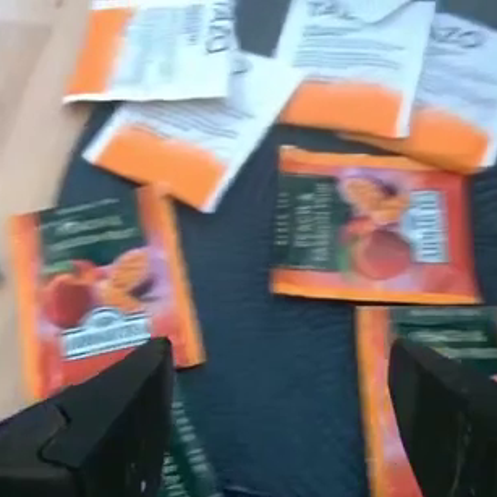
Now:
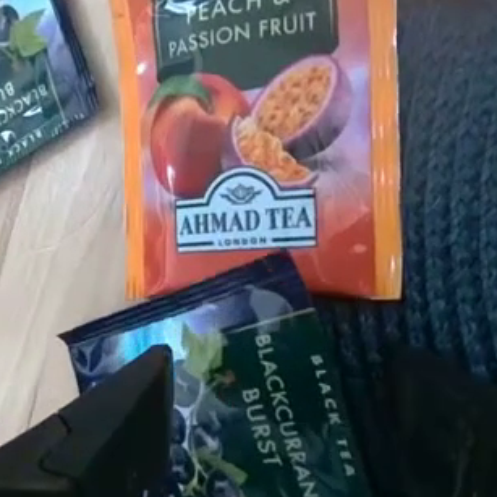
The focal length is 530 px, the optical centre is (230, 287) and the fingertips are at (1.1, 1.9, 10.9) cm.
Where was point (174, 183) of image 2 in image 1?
[59, 321]
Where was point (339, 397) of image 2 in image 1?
[192, 423]
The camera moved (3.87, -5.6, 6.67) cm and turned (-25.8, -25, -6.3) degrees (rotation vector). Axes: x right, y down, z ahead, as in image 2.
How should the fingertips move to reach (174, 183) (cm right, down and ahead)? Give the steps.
In image 1: (59, 321)
Lens distortion: small
Without the rotation = (59, 321) rotated by (25.8, 25, 6.3) degrees = (307, 65)
Parallax in x = 307 - 174 = 133 px
Pixels from centre = 307 - 230 = 77 px
Depth = (focal length × move right - pixels from centre × move ahead) / parallax = (530 × 3.87 - 77 × 6.67) / 133 = (2051.1 - 513.59) / 133 = 1537.51 / 133 = 11.6 cm
Right of the camera = (x - centre x) × depth / focal length = (174 - 230) × 11.6 / 530 = -1.2 cm
Down from the camera = (y - centre y) × depth / focal length = (183 - 287) × 11.6 / 530 = -2.3 cm
Offset = (right, down, depth) - fingertips = (-1.2, -2.3, 11.6) - (1.1, 1.9, 10.9) = (-2.3, -4.2, 0.7) cm
Between the fingers? no
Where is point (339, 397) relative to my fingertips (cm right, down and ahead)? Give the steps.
In image 1: (192, 423)
Lens distortion: small
Without the rotation = (192, 423) rotated by (25.8, 25, 6.3) degrees = (433, 186)
Parallax in y = 186 - 397 = -211 px
Pixels from centre = 186 - 287 = -101 px
Depth = (focal length × move down - pixels from centre × move ahead) / parallax = (530 × (-5.6) - (-101) × 6.67) / (-211) = (-2968 - (-673.67)) / (-211) = -2294.33 / (-211) = 10.9 cm
Right of the camera = (x - centre x) × depth / focal length = (339 - 230) × 10.9 / 530 = 2.2 cm
Down from the camera = (y - centre y) × depth / focal length = (397 - 287) × 10.9 / 530 = 2.3 cm
Offset = (right, down, depth) - fingertips = (2.2, 2.3, 10.9) - (1.1, 1.9, 10.9) = (1.1, 0.4, 0.0) cm
Between the fingers? yes
